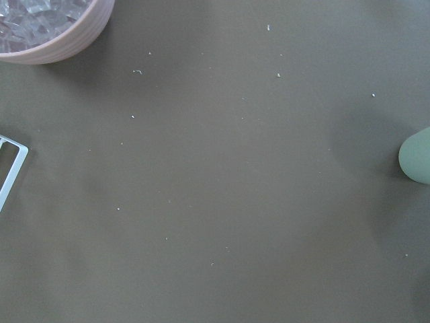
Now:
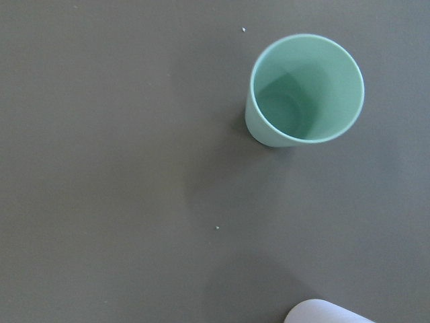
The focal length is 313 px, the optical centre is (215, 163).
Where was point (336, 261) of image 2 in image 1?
out of view
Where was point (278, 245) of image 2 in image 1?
out of view
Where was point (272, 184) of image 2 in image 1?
out of view
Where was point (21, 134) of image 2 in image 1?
[275, 245]
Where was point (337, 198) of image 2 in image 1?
out of view
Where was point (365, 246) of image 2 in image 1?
out of view
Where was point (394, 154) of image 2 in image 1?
out of view
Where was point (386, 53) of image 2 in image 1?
out of view
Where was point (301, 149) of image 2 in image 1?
out of view
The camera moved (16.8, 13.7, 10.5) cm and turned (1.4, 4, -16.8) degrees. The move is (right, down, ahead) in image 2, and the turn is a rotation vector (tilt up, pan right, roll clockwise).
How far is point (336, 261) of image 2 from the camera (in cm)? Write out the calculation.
Same point in image 1: out of view, so can't triangulate
Estimated depth: about 25.7 cm
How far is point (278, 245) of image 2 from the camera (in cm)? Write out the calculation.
Same point in image 1: out of view, so can't triangulate
Estimated depth: about 25.6 cm
